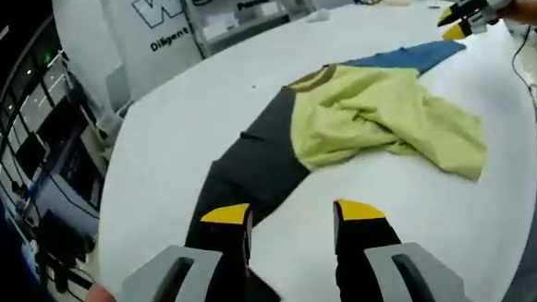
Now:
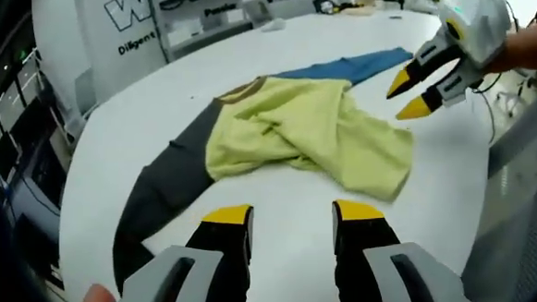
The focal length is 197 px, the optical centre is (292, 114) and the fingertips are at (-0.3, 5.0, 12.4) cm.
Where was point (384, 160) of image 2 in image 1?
[467, 143]
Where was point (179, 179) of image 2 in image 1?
[264, 172]
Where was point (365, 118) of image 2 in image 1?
[448, 104]
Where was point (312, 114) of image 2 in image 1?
[397, 101]
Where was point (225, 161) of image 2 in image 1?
[319, 150]
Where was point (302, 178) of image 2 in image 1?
[402, 163]
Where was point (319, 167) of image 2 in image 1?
[416, 151]
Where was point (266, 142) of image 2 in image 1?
[360, 129]
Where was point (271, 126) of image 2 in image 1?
[358, 113]
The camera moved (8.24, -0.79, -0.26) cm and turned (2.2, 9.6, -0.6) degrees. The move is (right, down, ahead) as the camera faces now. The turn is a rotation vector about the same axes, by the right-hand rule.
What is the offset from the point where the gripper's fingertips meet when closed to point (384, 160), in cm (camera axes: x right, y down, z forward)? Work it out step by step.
In image 1: (467, 143)
Lens distortion: too large to triangulate
Depth by eye ~ 21.1 cm
Right of the camera ~ 10.8 cm
Down from the camera ~ 5.5 cm
Offset = (right, down, depth) - fingertips = (10.8, 5.5, 21.1) - (-0.3, 5.0, 12.4) = (11.1, 0.5, 8.7) cm
Between the fingers? no
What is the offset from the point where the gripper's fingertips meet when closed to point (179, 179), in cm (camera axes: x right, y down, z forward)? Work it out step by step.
In image 1: (264, 172)
Lens distortion: too large to triangulate
Depth by eye ~ 23.3 cm
Right of the camera ~ -15.9 cm
Down from the camera ~ 9.2 cm
Offset = (right, down, depth) - fingertips = (-15.9, 9.2, 23.3) - (-0.3, 5.0, 12.4) = (-15.6, 4.2, 10.9) cm
Between the fingers? no
